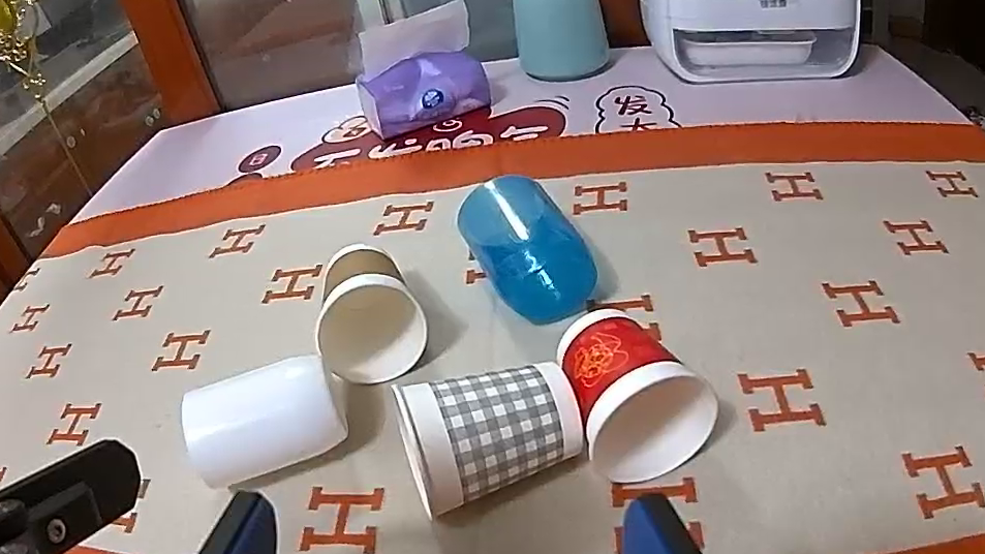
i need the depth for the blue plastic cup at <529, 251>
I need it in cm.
I'd say 40.6cm.
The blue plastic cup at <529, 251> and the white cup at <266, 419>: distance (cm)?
It's about 19.5cm.
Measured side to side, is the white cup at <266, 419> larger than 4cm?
Yes.
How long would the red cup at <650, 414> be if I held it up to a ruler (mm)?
It measures roughly 93mm.
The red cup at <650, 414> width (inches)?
Looks like 2.3in.
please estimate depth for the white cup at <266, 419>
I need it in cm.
Roughly 35.0cm.
